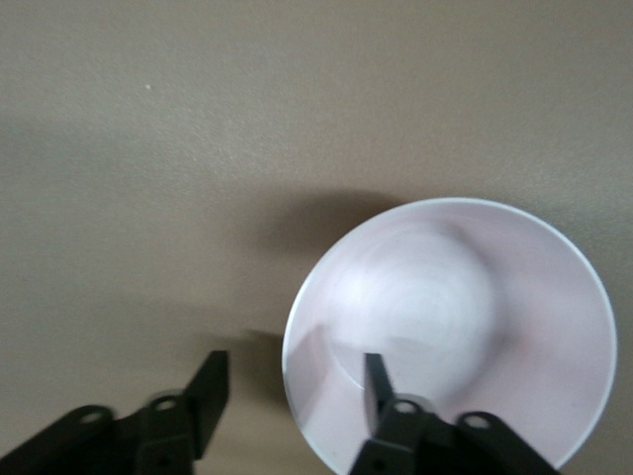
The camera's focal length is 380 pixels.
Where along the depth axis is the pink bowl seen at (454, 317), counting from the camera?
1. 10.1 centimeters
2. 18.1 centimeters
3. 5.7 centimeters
2
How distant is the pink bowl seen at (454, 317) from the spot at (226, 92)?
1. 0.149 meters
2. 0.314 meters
1
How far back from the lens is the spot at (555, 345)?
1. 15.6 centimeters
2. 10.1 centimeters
1
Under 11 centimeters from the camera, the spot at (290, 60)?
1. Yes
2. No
2
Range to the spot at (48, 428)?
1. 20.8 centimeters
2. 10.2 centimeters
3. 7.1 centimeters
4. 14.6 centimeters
2
